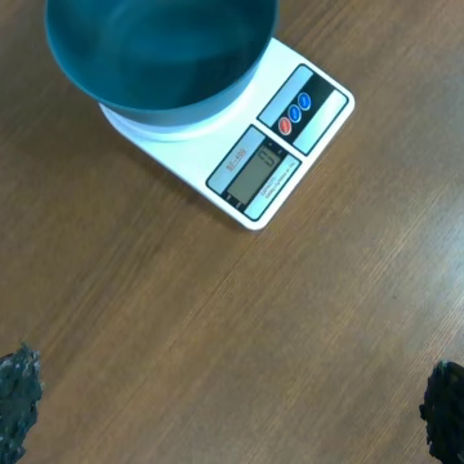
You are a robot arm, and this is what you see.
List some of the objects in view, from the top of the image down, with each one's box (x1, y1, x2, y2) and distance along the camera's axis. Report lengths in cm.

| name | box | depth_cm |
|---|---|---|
| teal bowl | [45, 0, 278, 125] | 35.9 |
| white kitchen scale | [102, 39, 354, 231] | 35.9 |

